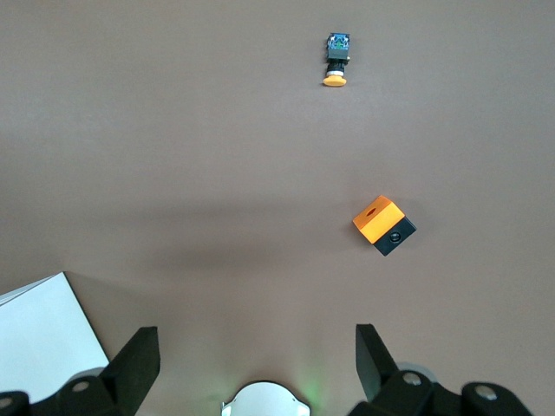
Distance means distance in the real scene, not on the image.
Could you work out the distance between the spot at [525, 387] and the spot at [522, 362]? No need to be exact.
Somewhere around 2 in.

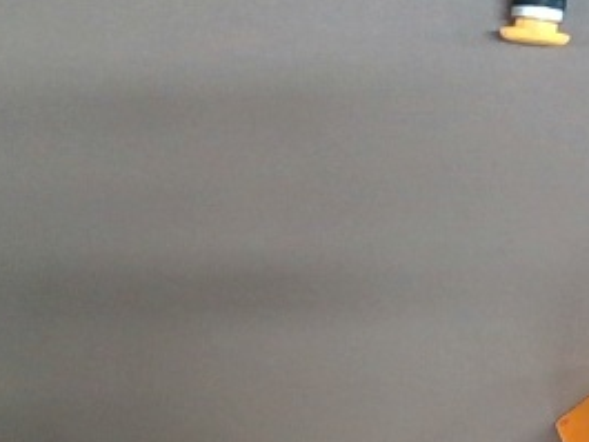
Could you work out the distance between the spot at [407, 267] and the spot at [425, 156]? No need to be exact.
Somewhere around 3 in.

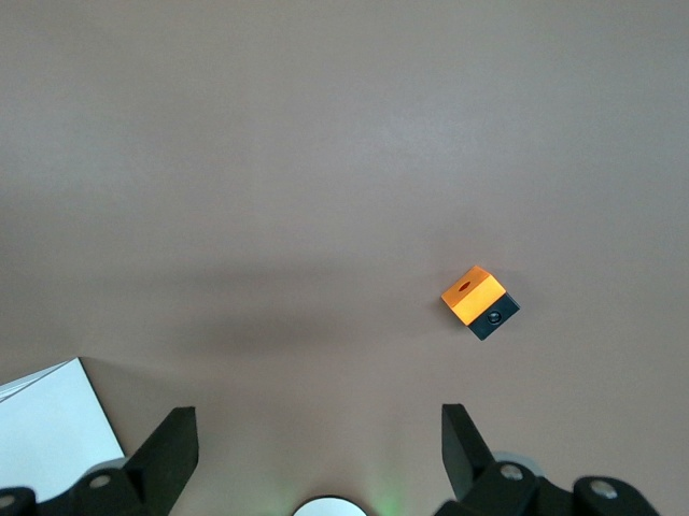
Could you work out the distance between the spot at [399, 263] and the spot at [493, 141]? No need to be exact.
Somewhere around 9 in.

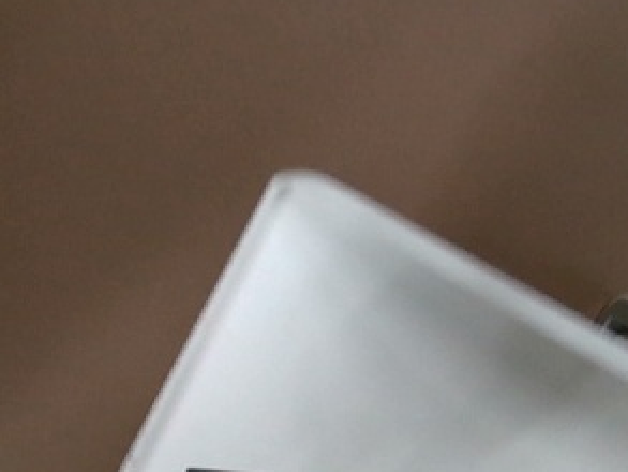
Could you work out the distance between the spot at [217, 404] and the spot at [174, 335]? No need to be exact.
Somewhere around 9 in.

